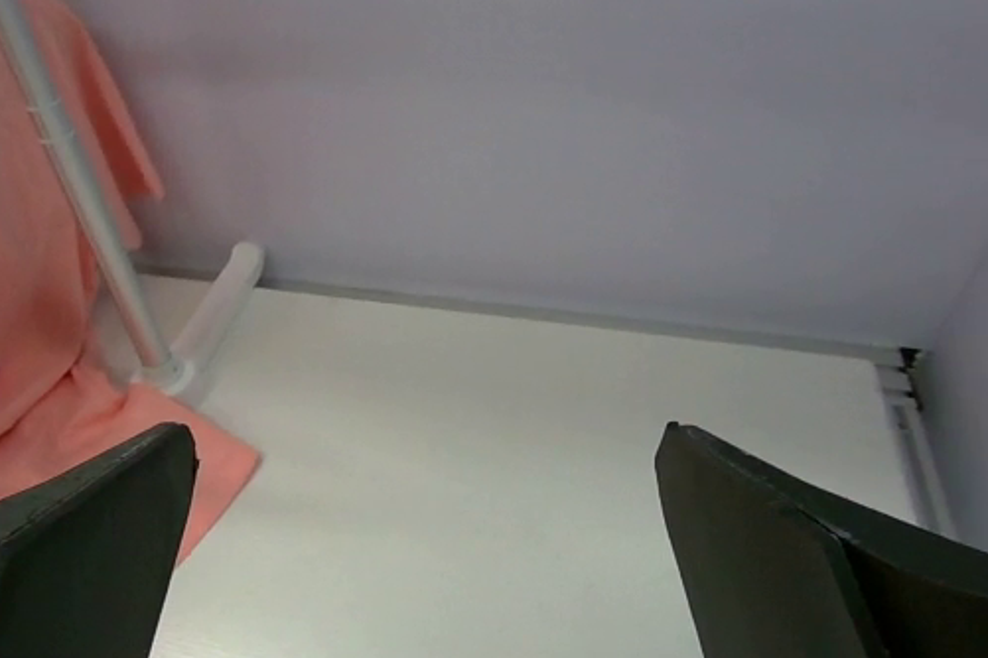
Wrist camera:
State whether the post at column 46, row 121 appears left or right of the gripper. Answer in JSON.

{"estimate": "left"}

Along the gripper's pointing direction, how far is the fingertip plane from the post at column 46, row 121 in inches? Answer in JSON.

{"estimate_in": 13.3}

